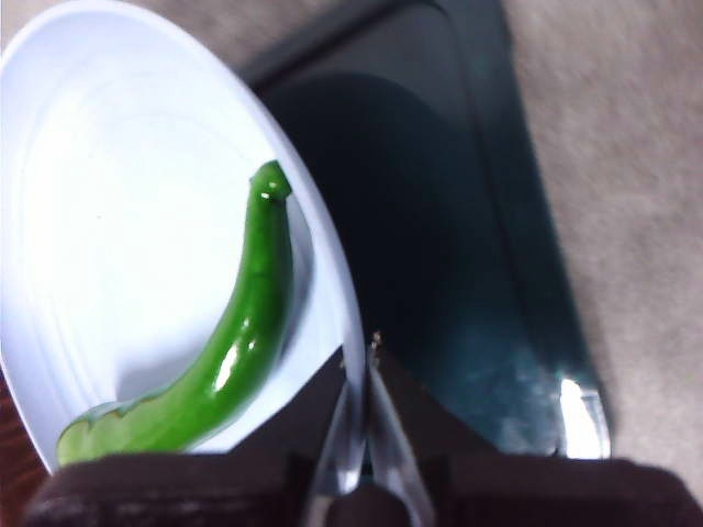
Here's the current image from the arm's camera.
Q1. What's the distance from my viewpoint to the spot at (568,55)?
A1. 13 centimetres.

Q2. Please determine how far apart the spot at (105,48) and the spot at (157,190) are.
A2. 5 centimetres.

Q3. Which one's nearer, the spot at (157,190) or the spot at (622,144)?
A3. The spot at (622,144).

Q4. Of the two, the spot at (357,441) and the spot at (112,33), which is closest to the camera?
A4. The spot at (357,441).

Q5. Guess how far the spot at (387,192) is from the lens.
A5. 16 centimetres.

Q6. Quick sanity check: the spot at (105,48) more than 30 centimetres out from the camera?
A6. No.

